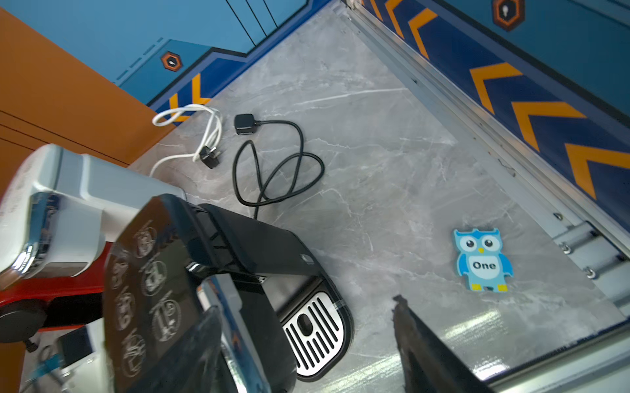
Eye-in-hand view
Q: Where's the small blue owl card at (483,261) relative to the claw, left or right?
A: right
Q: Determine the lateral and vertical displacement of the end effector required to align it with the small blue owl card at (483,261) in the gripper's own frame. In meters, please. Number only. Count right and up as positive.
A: 0.215, -0.106
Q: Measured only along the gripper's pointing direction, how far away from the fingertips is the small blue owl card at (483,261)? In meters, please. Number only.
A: 0.148
